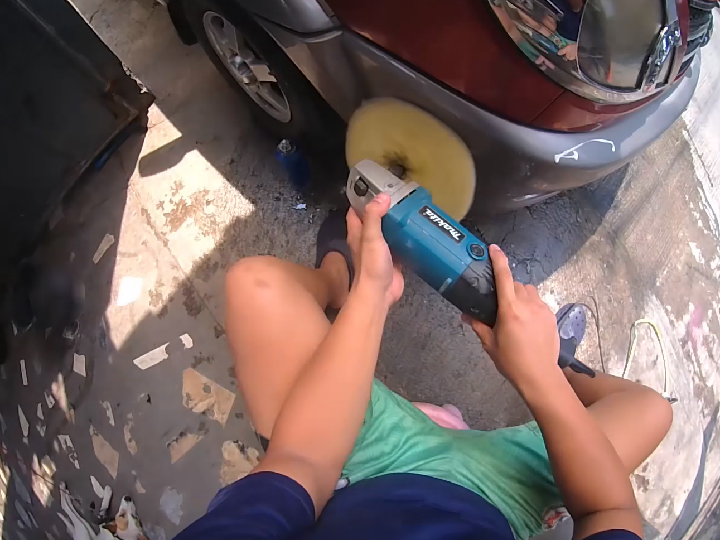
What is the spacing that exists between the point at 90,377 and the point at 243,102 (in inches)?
44.11

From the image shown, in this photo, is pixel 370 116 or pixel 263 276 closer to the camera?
pixel 263 276

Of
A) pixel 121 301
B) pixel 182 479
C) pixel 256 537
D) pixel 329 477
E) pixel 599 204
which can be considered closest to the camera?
pixel 256 537

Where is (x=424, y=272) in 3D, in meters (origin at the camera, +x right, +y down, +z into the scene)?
(0.082, 0.003, 0.433)

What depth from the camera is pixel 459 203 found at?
48.2cm

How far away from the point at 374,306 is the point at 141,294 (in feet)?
2.909

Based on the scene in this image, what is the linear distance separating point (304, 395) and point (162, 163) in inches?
40.82

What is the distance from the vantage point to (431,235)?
0.412 meters

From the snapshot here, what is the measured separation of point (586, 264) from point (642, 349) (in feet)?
1.363

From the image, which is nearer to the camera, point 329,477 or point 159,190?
point 329,477

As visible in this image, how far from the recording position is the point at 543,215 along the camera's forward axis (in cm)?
94.2

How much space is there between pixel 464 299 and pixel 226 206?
805 millimetres

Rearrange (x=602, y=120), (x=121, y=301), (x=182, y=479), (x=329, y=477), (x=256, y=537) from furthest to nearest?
(x=121, y=301), (x=182, y=479), (x=602, y=120), (x=329, y=477), (x=256, y=537)

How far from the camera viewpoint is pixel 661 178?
43.22 inches

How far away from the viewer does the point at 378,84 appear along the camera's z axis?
44.4 centimetres

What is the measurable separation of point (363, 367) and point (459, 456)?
0.216m

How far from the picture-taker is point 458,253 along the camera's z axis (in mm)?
402

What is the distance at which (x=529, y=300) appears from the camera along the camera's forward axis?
0.370m

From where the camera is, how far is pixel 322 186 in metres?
0.919

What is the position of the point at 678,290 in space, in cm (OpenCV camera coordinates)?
(145.9, 5.5, 106.1)

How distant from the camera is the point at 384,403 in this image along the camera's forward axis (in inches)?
19.16

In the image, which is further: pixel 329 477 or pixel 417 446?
pixel 417 446

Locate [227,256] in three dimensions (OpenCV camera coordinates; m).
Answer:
(-0.380, -0.042, 0.940)
